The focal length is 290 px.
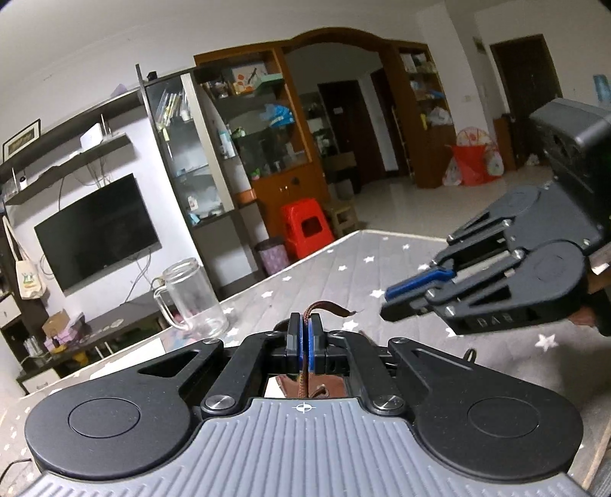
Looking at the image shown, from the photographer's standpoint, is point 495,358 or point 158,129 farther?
point 158,129

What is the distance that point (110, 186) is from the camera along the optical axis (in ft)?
5.965

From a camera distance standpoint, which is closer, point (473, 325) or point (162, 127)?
point (473, 325)

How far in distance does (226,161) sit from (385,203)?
84.05 inches

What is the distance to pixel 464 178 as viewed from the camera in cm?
310.1

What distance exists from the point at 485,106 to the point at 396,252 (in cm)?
378.4

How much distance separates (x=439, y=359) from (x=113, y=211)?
2.390 meters

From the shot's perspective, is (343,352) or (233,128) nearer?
(343,352)

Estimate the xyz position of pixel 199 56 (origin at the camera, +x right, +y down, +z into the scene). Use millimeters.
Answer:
(-918, -1708, 1952)

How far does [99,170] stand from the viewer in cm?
177.3

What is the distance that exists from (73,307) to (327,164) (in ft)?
12.924

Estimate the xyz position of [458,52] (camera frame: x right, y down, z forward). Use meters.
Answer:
(2.088, -2.690, 2.719)

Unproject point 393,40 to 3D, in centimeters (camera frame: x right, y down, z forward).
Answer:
(116.3, -273.2, 281.0)

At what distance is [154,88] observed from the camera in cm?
160.7

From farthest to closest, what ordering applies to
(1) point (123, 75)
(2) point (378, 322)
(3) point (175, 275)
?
(1) point (123, 75), (3) point (175, 275), (2) point (378, 322)

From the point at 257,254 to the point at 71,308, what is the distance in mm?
1742

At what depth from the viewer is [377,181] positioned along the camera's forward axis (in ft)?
16.244

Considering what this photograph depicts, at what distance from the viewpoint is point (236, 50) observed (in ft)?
6.853

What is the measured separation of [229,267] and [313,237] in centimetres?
76.4

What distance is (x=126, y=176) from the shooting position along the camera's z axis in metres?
1.869

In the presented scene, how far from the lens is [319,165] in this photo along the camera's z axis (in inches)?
104.26

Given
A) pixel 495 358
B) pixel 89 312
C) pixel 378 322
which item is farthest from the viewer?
pixel 89 312

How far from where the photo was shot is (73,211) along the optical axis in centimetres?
169.0
